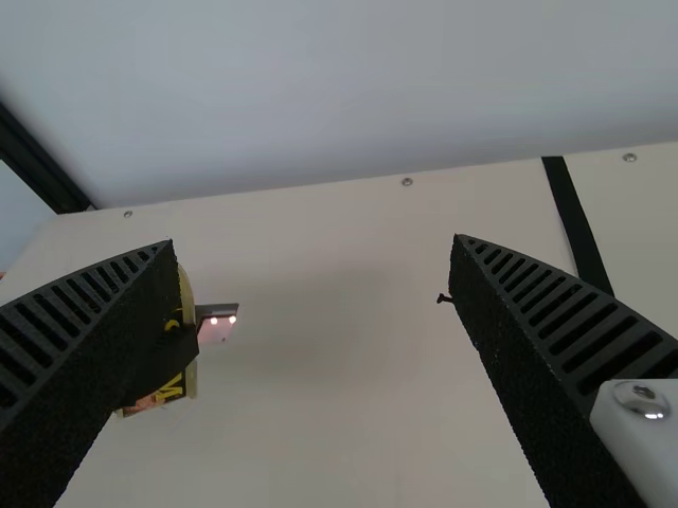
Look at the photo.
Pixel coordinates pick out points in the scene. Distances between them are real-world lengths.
range point column 194, row 126 to point column 503, row 71 - 41.5 centimeters
farther of point column 206, row 183 and point column 535, row 240 - Point column 206, row 183
camera depth of point column 134, row 435 - 40.3 centimeters
depth to point column 653, row 230 - 41.0 centimeters
point column 503, row 71 range from camera - 48.8 centimeters
point column 194, row 126 depth - 59.1 centimeters
point column 37, row 69 depth estimate - 54.8 centimeters
point-to-point distance point column 134, row 435–point column 653, row 230 - 55.2 centimeters
